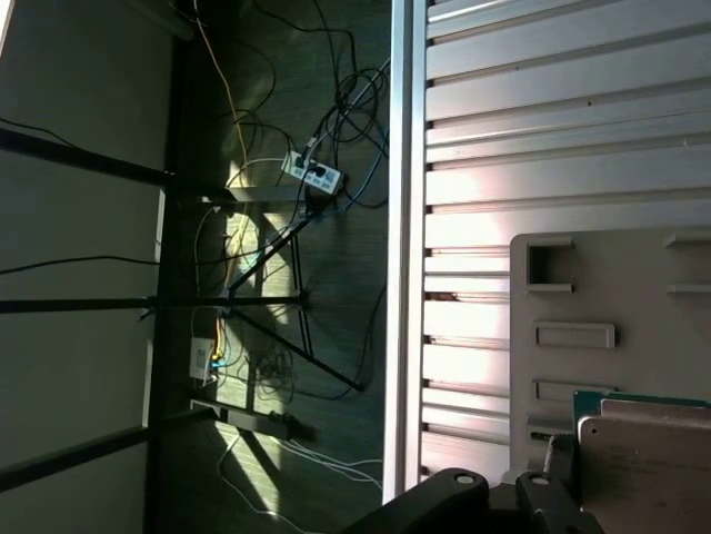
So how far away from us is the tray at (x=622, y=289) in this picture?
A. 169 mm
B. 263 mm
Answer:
B
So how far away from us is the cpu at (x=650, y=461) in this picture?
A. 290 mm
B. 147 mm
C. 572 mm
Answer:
B
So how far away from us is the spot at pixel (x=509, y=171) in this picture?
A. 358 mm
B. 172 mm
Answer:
A
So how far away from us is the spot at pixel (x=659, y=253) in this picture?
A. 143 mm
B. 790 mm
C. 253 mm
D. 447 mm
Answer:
C
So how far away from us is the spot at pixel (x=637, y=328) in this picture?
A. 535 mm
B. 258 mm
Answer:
B
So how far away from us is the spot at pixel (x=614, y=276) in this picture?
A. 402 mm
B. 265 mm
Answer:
B
